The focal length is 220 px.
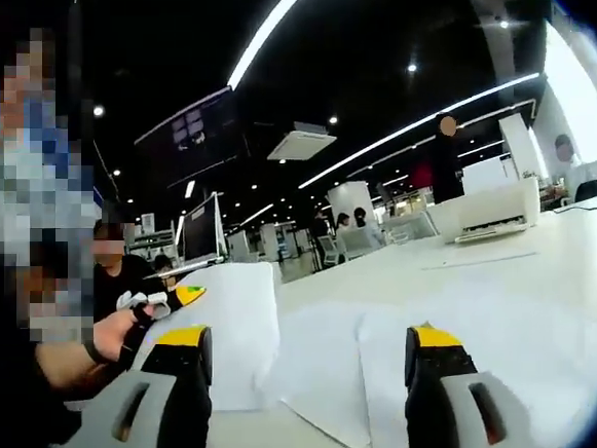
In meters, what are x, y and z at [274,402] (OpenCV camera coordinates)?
(-0.022, 0.149, 0.135)

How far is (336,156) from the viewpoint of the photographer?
185.60 inches

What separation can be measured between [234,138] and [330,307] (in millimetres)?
738

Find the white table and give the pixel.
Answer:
(513,291)

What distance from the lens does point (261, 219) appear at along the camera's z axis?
5.221m

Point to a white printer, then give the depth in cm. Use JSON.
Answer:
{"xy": [487, 211], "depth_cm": 50.1}

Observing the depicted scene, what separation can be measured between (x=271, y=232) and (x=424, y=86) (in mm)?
4390

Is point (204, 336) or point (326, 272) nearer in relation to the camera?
point (204, 336)

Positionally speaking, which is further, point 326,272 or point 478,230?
point 326,272

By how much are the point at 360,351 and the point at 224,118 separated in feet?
2.994

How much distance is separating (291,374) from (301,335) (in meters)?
0.100

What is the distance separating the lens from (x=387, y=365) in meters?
0.151

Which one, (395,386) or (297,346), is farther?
(297,346)

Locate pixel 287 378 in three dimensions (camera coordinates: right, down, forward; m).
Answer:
(-0.013, 0.150, 0.171)

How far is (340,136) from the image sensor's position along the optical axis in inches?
155.75

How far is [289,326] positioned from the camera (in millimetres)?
325

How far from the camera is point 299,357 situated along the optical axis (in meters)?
0.214

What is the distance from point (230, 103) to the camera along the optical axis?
30.59 inches

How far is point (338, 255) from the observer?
11.564 ft
